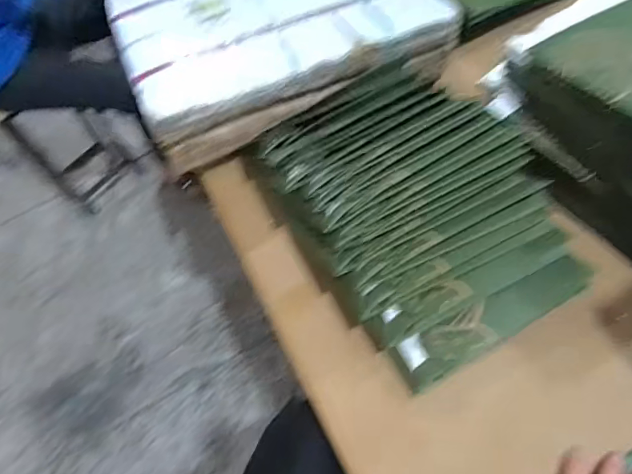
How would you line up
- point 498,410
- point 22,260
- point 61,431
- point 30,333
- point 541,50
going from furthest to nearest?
point 22,260 → point 30,333 → point 61,431 → point 541,50 → point 498,410

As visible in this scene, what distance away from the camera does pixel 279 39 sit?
2.340 feet

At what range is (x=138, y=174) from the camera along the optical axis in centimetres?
173.5

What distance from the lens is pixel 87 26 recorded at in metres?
1.476

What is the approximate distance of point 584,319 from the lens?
540 millimetres

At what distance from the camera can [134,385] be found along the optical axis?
1.318 m

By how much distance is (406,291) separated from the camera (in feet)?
1.691

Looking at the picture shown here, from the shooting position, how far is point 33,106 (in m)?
1.582

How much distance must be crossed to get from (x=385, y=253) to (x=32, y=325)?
1.392 metres

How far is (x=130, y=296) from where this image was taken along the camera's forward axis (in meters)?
1.481

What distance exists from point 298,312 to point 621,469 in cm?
37.3

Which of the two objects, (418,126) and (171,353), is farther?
(171,353)

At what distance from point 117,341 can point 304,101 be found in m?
1.067

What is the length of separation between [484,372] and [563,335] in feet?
0.353

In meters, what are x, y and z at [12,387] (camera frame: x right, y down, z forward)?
(-0.897, 0.444, 1.343)

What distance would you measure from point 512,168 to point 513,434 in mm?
305

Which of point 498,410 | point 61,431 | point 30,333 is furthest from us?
point 30,333

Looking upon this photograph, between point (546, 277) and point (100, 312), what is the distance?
1.347 metres

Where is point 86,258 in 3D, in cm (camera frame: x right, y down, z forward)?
(-79.7, 7.4, 158.1)

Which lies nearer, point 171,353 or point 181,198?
point 171,353

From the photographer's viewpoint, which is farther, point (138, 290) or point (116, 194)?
point (116, 194)

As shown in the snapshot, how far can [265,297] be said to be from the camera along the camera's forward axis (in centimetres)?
60.9

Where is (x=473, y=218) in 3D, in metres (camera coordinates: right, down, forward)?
(0.187, -0.022, 0.539)
